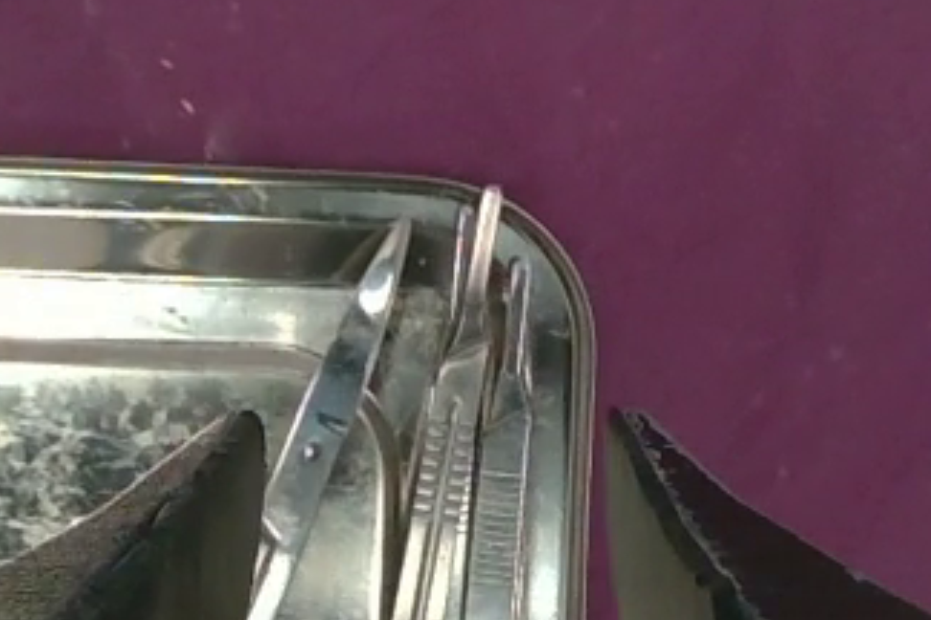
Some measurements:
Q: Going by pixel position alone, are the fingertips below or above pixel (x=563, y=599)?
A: above
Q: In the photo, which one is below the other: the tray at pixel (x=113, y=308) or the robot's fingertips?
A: the robot's fingertips
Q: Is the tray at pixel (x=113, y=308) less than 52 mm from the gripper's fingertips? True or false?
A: false
